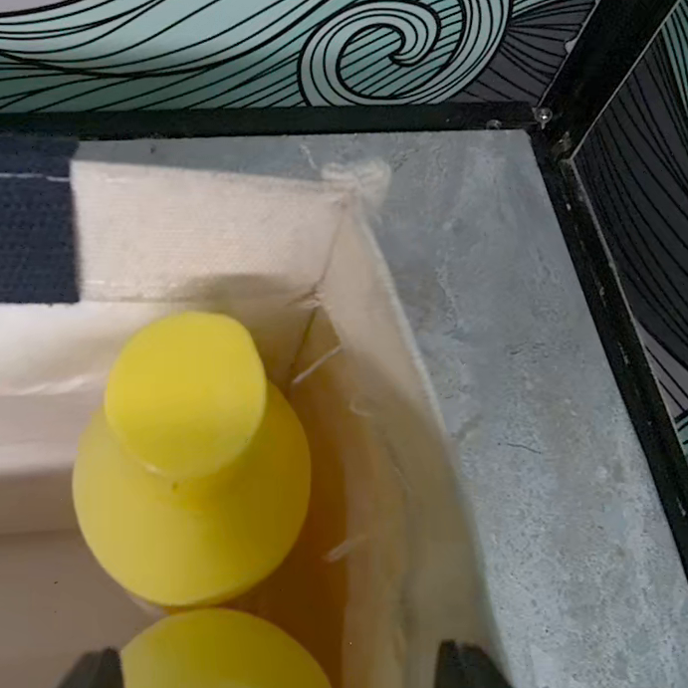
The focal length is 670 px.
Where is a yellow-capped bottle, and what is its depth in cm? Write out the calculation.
Location: (194, 454)
Endpoints: (119, 354), (252, 586)
Apparent size = sqrt((252 - 119)**2 + (586 - 354)**2) = 267 px
Physical size ~ 4.7 cm
Distance = focal length * physical size / apparent size = 670 * 4.7 / 267 = 11.8 cm
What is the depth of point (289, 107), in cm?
50.3
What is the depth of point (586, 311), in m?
0.429
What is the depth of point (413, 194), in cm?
44.5
